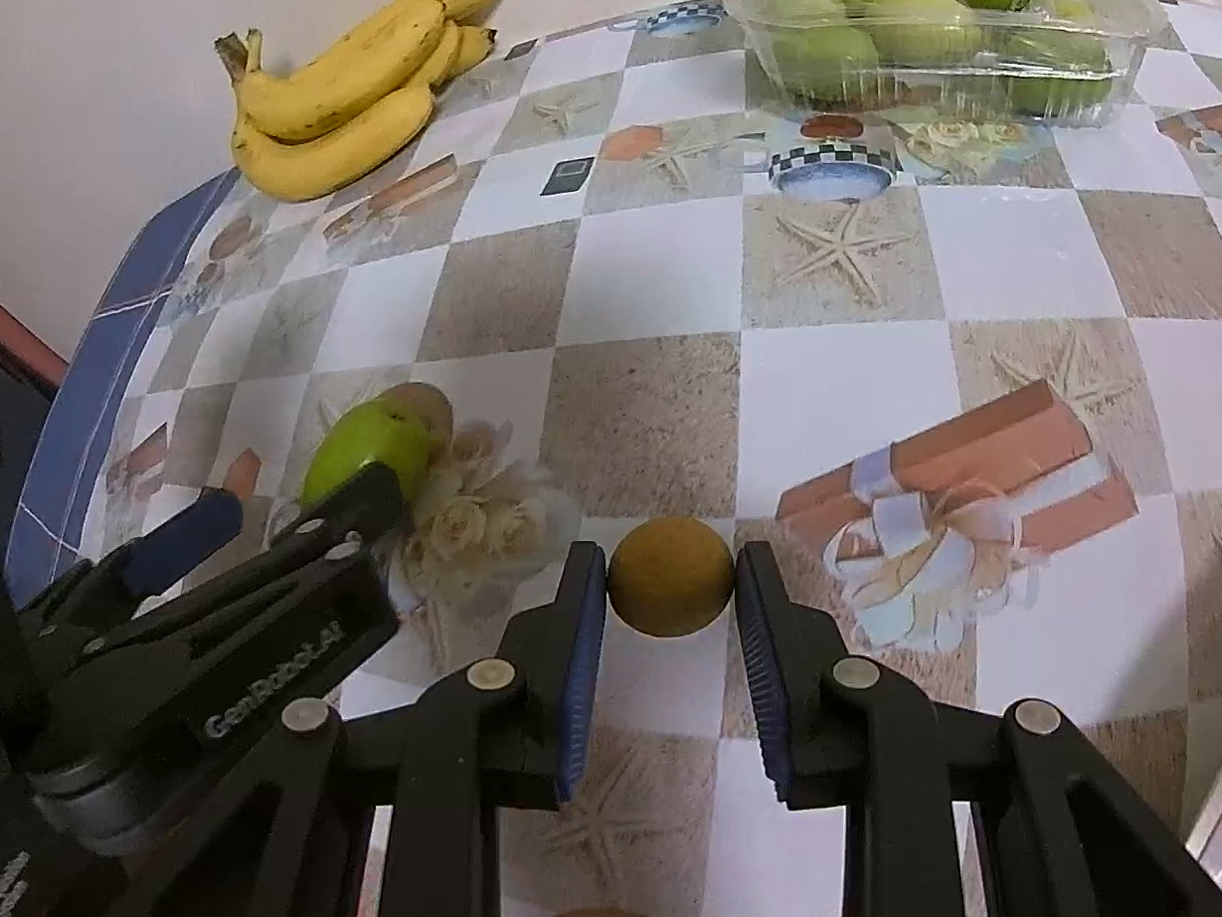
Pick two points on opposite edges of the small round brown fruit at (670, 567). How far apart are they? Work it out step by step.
Physical size ≈ 2.5 cm
Opposite edges: (670, 516), (670, 638)
Size in pixels = 638 - 516 = 122 px
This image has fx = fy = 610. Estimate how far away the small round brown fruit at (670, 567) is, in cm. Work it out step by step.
Distance from the camera = focal length × physical size / size in pixels = 610 × 2.5 / 122 = 12.5 cm
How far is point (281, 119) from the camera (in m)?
0.299
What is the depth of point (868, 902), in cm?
4.1
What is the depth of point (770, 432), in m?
0.177
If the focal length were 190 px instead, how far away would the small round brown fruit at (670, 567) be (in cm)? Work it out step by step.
Distance from the camera = focal length × physical size / size in pixels = 190 × 2.5 / 122 = 3.9 cm
